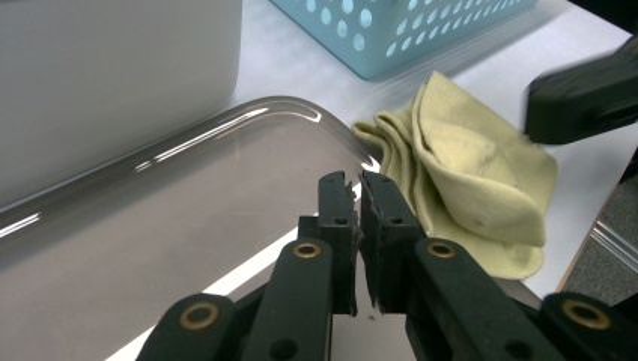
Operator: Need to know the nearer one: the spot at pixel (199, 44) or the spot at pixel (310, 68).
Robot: the spot at pixel (199, 44)
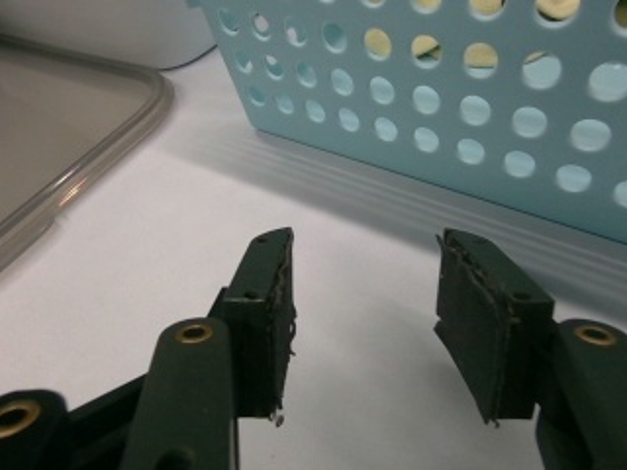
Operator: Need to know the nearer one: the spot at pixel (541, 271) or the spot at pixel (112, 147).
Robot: the spot at pixel (541, 271)
